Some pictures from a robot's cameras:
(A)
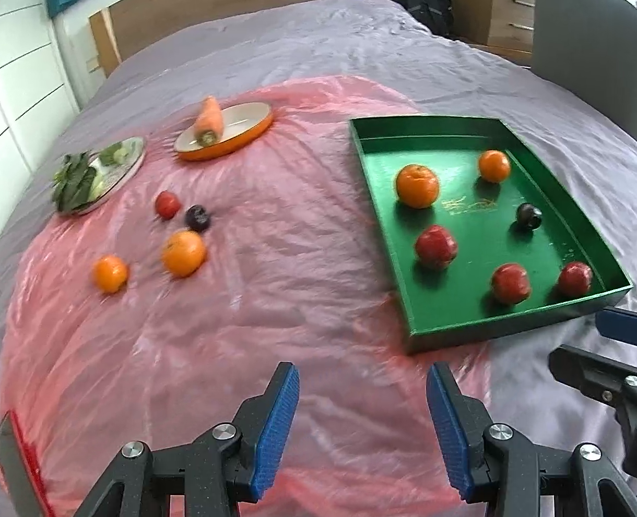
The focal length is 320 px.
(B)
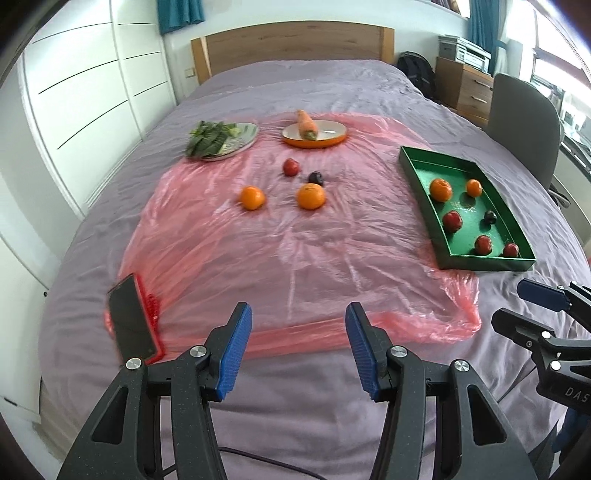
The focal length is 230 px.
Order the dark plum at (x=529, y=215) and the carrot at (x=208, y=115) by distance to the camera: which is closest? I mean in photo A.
The dark plum, by the look of it.
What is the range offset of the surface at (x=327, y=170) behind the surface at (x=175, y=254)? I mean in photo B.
Depth difference is 10.5 cm.
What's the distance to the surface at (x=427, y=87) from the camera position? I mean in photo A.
Approximately 53.7 cm.
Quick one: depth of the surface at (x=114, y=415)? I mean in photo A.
20.6 cm.
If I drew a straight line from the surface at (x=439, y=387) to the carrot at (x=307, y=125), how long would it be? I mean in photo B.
I'd say 55.8 cm.
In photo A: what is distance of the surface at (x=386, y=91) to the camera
Estimated at 47.9 cm.
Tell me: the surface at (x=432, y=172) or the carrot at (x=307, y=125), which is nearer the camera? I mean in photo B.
The surface at (x=432, y=172) is closer.
